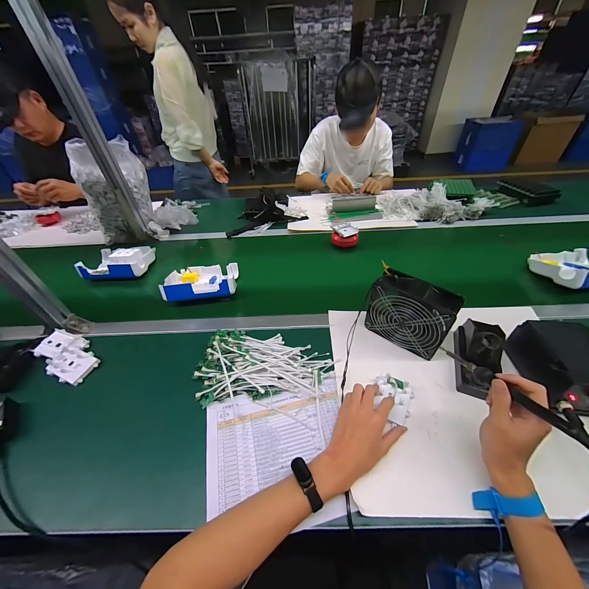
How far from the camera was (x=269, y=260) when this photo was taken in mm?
990

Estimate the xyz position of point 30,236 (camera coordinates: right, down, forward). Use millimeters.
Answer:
(-1039, -228, 984)

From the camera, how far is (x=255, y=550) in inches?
11.71

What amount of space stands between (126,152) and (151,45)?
0.566 m

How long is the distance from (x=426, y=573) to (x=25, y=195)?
1.812 meters

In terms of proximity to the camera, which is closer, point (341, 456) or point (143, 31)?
point (341, 456)

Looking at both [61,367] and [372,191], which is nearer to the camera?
[61,367]

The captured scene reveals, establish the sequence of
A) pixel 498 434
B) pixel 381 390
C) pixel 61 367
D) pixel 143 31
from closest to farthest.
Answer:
1. pixel 498 434
2. pixel 381 390
3. pixel 61 367
4. pixel 143 31

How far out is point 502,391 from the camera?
331mm

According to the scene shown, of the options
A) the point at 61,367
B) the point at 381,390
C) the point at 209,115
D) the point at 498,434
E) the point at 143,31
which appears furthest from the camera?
the point at 209,115

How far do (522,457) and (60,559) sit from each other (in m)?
0.897

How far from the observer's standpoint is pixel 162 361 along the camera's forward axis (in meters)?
0.577

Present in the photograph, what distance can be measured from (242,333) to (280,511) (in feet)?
1.108

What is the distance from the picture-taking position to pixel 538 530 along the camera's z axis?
0.295m

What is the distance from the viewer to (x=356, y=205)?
98.7 centimetres

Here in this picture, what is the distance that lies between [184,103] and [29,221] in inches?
32.44

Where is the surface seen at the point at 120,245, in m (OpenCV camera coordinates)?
(-0.645, -0.181, 0.927)

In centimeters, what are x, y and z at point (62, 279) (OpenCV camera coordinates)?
(-67.3, -4.3, 72.5)

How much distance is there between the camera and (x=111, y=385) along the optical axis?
0.527m

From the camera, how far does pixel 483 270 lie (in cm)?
80.1

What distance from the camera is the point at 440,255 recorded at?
92.7cm

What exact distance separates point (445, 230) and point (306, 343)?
71.3 centimetres

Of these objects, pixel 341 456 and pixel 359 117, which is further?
pixel 359 117
